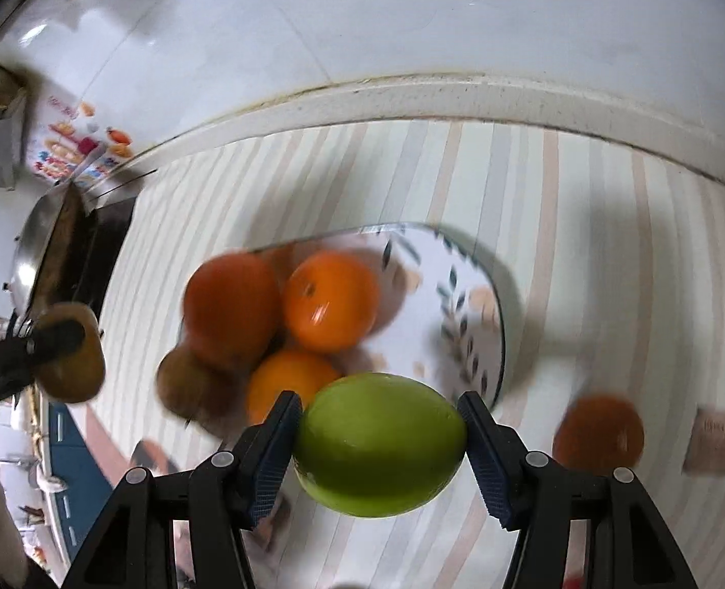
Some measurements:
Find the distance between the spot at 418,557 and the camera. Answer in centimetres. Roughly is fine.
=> The camera's distance to the spot at 418,557 comes out to 16 centimetres.
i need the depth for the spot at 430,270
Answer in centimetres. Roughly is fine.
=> The depth of the spot at 430,270 is 20 centimetres.
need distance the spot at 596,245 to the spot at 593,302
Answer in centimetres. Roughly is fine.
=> The vector from the spot at 596,245 to the spot at 593,302 has a length of 4 centimetres.
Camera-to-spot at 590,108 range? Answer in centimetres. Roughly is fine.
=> The picture puts the spot at 590,108 at a depth of 17 centimetres.
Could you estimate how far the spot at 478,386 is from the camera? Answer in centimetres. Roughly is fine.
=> The camera sees the spot at 478,386 at a depth of 16 centimetres.
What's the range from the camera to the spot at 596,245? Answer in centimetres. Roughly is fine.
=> The z-distance from the camera to the spot at 596,245 is 17 centimetres.
